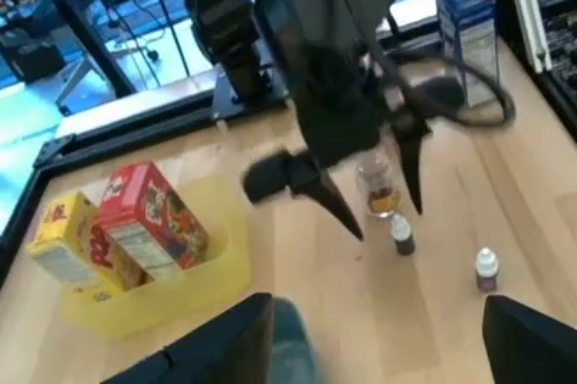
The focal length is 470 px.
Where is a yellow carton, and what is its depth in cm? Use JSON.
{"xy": [72, 249], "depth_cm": 42.6}
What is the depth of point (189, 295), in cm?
45.8
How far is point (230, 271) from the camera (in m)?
0.45
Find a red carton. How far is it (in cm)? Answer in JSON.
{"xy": [146, 219], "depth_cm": 43.1}
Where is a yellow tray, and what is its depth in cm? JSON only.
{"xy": [209, 286], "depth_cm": 45.7}
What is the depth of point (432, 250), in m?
0.45
